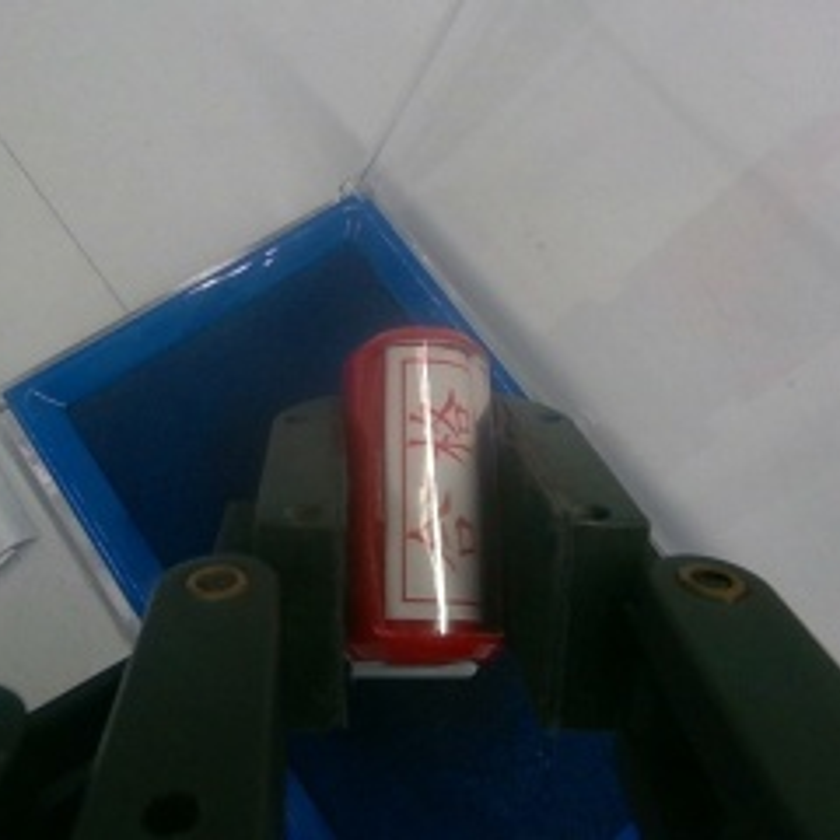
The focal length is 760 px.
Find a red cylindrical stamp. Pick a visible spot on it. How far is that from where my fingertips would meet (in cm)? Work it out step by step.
Where the fingertips would meet: pixel (408, 477), depth ≈ 11.2 cm
Red cylindrical stamp: pixel (418, 372), depth ≈ 9.5 cm
Forward = object depth − fingertip depth = 9.5 − 11.2 = -1.7 cm
Right of the fingertips ≈ 0.0 cm
Down from the fingertips ≈ -1.4 cm
Total distance = √(forward² + right² + down²) = √((-1.7)² + 0.0² + (-1.4)²) = 2.2 cm
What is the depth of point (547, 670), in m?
0.077
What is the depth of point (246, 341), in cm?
14.6
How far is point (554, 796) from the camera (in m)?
0.125
